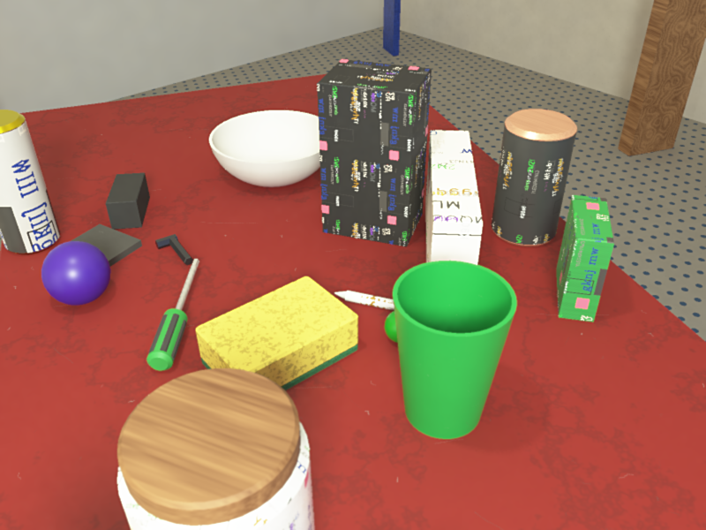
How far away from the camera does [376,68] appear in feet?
2.07

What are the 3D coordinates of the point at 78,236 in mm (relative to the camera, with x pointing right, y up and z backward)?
(-279, 29, -681)

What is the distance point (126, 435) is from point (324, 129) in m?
0.40

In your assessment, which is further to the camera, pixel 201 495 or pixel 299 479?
pixel 299 479

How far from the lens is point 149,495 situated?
0.27m

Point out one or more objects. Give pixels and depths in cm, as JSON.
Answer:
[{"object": "hex key", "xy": [176, 246], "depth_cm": 66.2}, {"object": "bowl", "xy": [268, 146], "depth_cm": 83.5}]

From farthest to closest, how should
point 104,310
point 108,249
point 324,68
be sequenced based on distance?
point 324,68
point 108,249
point 104,310

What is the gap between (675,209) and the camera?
2.13 meters

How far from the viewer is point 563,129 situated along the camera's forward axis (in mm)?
610

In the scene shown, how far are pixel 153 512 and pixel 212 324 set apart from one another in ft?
0.84

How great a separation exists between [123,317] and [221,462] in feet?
1.12

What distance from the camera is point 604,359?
0.54m

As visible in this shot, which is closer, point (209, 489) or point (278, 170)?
point (209, 489)

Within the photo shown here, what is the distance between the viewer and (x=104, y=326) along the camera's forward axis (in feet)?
1.89

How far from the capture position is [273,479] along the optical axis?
0.28 m

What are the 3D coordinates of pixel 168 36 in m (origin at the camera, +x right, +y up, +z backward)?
(-0.818, 1.010, -2.961)

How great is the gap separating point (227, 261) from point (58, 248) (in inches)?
6.03

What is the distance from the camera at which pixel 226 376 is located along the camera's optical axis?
32.1 cm
